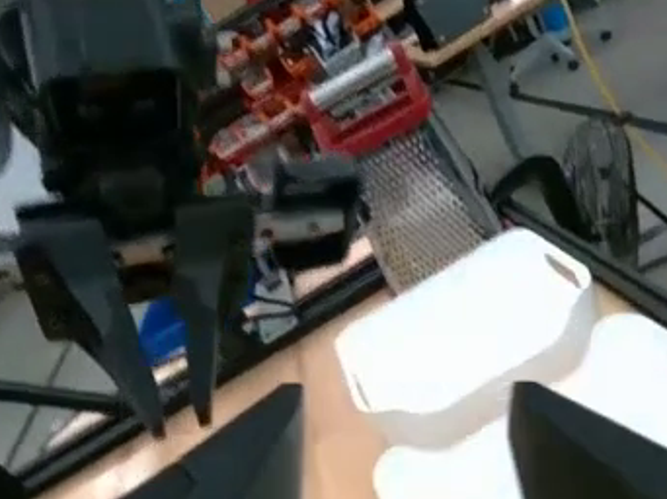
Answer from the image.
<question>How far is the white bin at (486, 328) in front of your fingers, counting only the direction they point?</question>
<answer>0.371 m.</answer>
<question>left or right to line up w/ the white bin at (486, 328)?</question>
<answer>Right.</answer>
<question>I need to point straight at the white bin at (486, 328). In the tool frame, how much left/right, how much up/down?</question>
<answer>Right 0.102 m / down 0.142 m.</answer>
